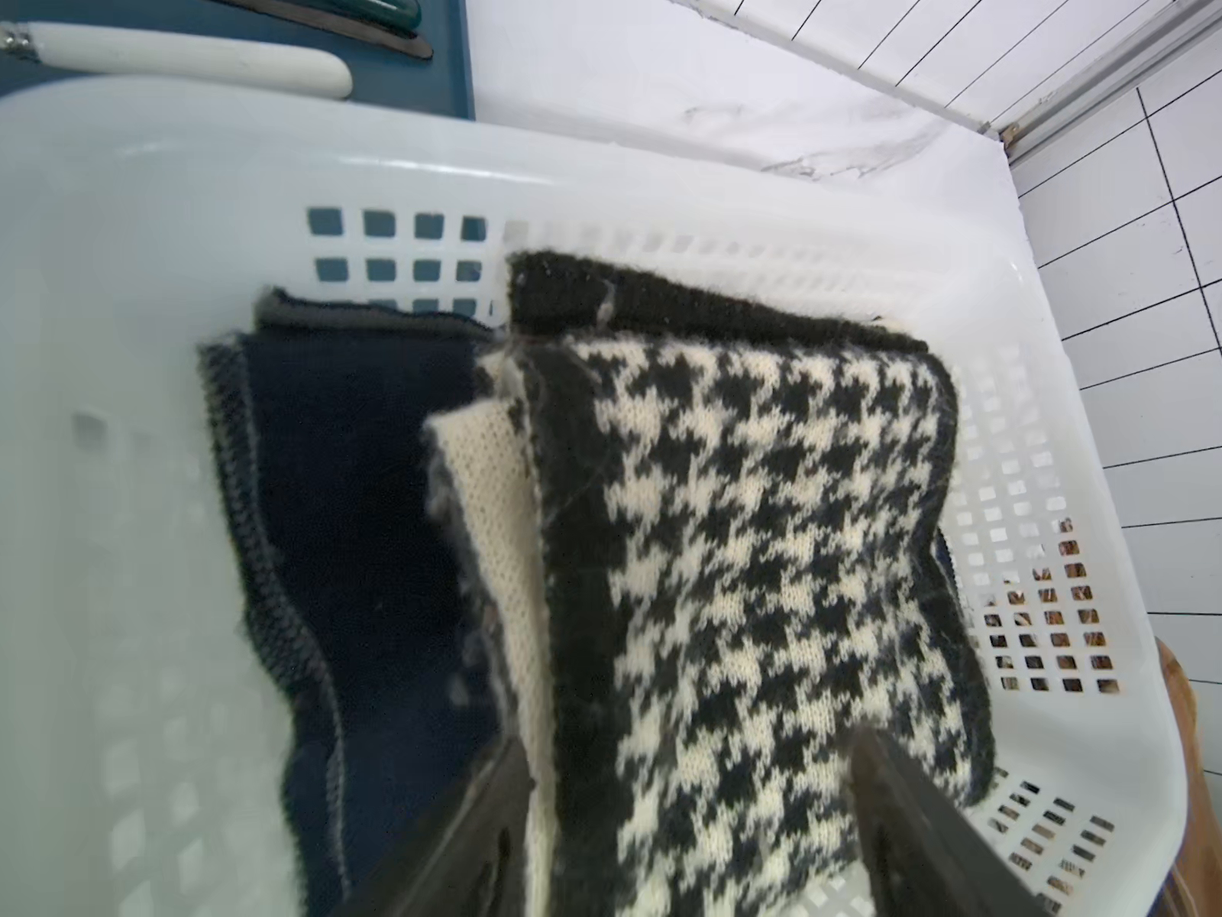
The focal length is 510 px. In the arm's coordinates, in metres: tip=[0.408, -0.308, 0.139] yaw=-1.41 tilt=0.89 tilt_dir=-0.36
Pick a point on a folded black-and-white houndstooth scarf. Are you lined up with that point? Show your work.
Folded black-and-white houndstooth scarf: pixel (751, 517)
Where the gripper would land if lowered straight down: (597, 719)
Gap right in the picture ≈ 0.056 m
Gap up in the picture ≈ 0.050 m
Picture right, in the arm's axes = (cos(yaw), sin(yaw)) = (cos(-1.41), sin(-1.41)) = (0.160, -0.987)
Picture up, in the arm's axes = (-sin(yaw), cos(yaw)) = (0.987, 0.160)
Move = gap right × picture right + gap up × picture up = 0.056 × (0.160, -0.987) + 0.050 × (0.987, 0.160) = (0.058, -0.047) m
Target = tip + move = (0.408, -0.308) + (0.058, -0.047) = (0.466, -0.355) m
Distance to move = √(0.058² + (-0.047)²) = 0.075 m
Lined up (within 0.02 m)? 0.075 ≥ 0.02, so no
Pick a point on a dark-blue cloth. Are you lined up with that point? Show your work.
Dark-blue cloth: pixel (362, 475)
Where the gripper would land if lowered straight down: (597, 719)
Gap right in the picture ≈ -0.054 m
Gap up in the picture ≈ 0.056 m
Picture right, in the arm's axes = (cos(yaw), sin(yaw)) = (cos(-1.41), sin(-1.41)) = (0.160, -0.987)
Picture up, in the arm's axes = (-sin(yaw), cos(yaw)) = (0.987, 0.160)
Move = gap right × picture right + gap up × picture up = -0.054 × (0.160, -0.987) + 0.056 × (0.987, 0.160) = (0.047, 0.062) m
Target = tip + move = (0.408, -0.308) + (0.047, 0.062) = (0.455, -0.246) m
Distance to move = √(0.047² + 0.062²) = 0.078 m
Lined up (within 0.02 m)? 0.078 ≥ 0.02, so no
